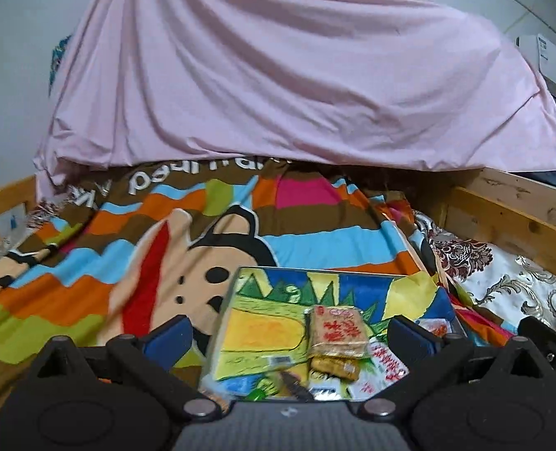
If you measured straight from the striped cartoon blanket located at (82, 271) to the pink sheet located at (288, 81) with a ruler, what would you get?

About 60.4 cm.

Estimate the true distance between the wooden bed rail located at (528, 230) and point (257, 72).

About 72.3 cm.

i need the depth for point (377, 331)

About 43.0 cm.

